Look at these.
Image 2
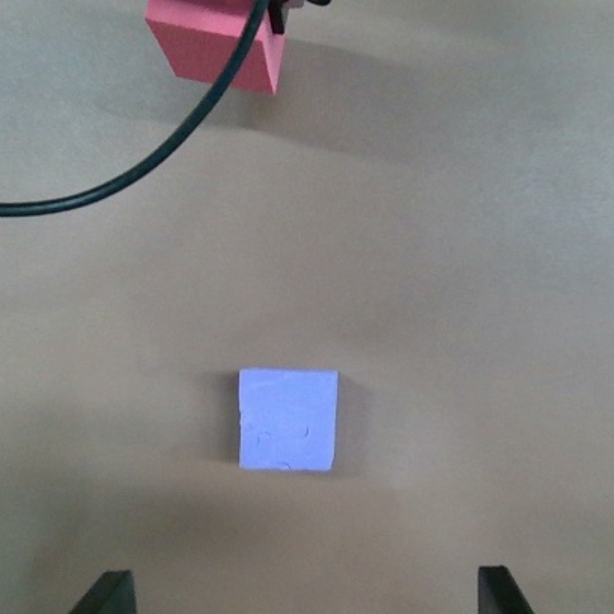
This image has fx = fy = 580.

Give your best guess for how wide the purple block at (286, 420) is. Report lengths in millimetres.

The purple block at (286, 420): about 60 millimetres.

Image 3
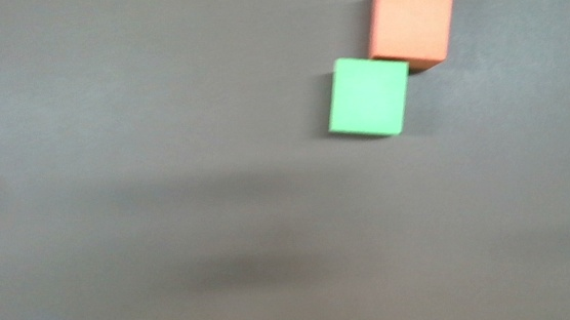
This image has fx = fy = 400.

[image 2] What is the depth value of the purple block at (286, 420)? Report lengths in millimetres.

Roughly 361 millimetres from the viewpoint.

